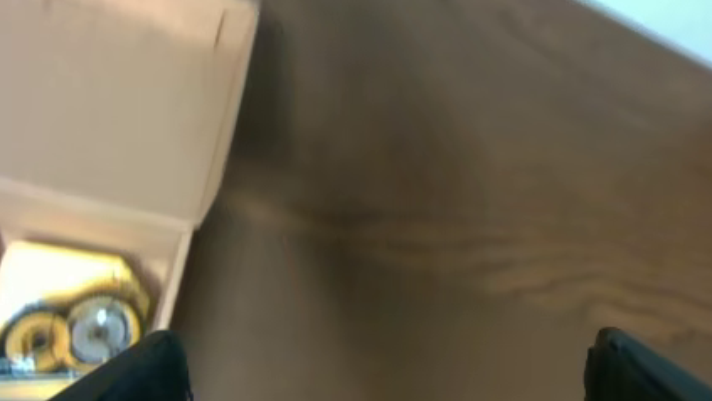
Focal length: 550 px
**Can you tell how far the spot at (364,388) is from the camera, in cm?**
38.2 centimetres

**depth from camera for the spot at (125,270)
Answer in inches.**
13.2 inches

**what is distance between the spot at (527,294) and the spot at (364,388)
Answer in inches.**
6.3 inches

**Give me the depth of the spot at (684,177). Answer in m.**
0.564 metres

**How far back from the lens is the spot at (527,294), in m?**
0.450 metres

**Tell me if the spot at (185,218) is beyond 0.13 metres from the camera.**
Yes

